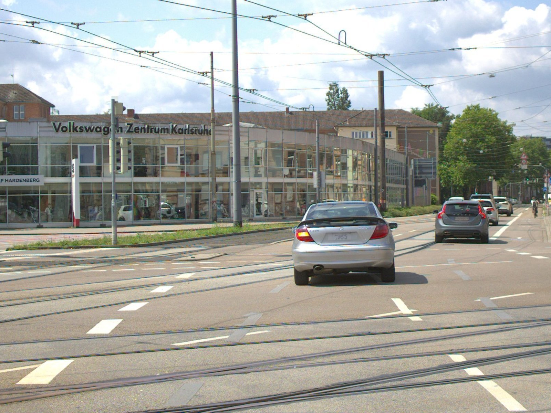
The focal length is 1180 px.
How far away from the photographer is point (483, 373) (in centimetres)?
966

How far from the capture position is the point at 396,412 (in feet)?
25.8

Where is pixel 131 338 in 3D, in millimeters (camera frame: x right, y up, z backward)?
(-1523, -1380, -12458)

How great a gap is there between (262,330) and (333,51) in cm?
2124

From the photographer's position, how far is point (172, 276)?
892 inches

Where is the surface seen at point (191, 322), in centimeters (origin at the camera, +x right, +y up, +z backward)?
(-99, -136, -1399)

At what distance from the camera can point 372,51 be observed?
33013 millimetres

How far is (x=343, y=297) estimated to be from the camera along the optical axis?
1677 centimetres

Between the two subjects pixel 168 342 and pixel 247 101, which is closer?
pixel 168 342

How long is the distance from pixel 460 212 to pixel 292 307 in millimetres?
24304

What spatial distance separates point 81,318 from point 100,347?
2908 mm

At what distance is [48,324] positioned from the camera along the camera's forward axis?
45.8ft

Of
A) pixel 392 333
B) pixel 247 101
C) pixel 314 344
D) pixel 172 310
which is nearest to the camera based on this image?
pixel 314 344

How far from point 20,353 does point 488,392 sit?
4.87m

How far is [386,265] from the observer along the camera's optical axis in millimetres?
18710

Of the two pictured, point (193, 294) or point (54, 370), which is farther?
point (193, 294)

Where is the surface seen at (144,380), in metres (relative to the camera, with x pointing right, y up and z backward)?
(-1.06, -1.41, -9.60)

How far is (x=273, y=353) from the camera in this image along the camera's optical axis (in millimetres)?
11023

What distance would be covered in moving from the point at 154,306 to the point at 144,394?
7.44m

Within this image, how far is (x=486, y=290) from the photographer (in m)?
17.7

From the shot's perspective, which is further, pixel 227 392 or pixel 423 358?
pixel 423 358

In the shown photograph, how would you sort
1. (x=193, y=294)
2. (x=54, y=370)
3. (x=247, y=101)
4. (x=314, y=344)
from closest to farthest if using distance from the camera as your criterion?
1. (x=54, y=370)
2. (x=314, y=344)
3. (x=193, y=294)
4. (x=247, y=101)

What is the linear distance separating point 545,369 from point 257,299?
7.18 metres
